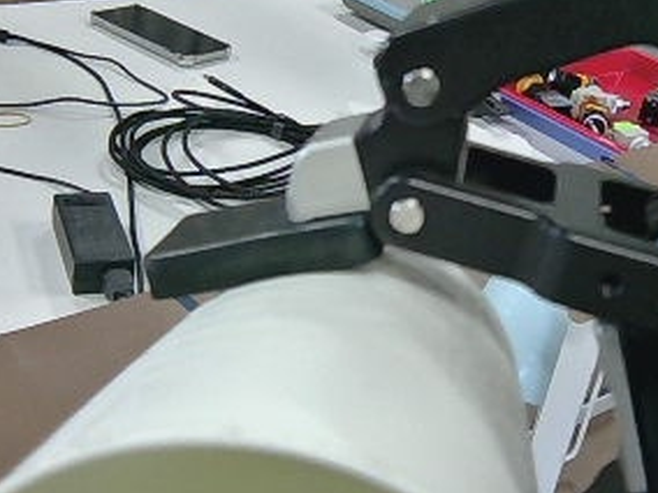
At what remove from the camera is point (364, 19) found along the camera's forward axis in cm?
147.3

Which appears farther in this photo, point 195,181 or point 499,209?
point 195,181

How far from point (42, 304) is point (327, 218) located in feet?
2.288

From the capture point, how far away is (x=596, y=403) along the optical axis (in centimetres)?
67.1

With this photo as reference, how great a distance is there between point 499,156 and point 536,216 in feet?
0.075

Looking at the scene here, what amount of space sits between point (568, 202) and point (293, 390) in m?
0.056

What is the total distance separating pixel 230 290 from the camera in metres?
0.166

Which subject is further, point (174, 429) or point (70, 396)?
point (70, 396)

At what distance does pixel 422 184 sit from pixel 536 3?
0.029 m

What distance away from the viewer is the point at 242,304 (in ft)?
0.507

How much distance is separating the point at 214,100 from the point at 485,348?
1.026 metres

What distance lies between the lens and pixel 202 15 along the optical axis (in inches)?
54.76

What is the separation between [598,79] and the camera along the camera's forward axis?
1.358 metres

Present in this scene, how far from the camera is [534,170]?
0.553ft

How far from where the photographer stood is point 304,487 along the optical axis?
0.186 meters

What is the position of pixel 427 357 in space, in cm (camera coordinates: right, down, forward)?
(1.4, 1.5, 14.9)

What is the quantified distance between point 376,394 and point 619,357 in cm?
4.5

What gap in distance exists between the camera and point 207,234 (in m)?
0.168

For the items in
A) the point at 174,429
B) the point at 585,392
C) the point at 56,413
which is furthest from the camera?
the point at 56,413

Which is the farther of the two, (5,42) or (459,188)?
(5,42)

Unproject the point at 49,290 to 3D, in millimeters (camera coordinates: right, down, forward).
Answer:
(-207, 32, 842)

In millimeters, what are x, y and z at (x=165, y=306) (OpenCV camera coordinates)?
(-104, 38, 713)

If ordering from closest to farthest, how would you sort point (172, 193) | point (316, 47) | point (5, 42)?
1. point (172, 193)
2. point (5, 42)
3. point (316, 47)
